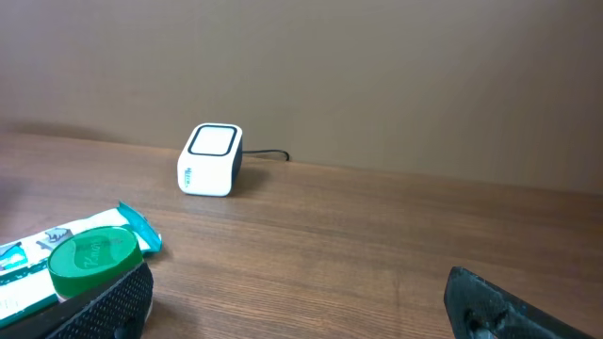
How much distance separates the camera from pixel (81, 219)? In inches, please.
16.0

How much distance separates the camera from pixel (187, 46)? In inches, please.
22.9

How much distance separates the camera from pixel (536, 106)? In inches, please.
20.7

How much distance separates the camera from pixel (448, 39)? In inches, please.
19.8

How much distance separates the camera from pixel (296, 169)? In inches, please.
24.2

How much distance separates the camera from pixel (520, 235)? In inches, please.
17.4

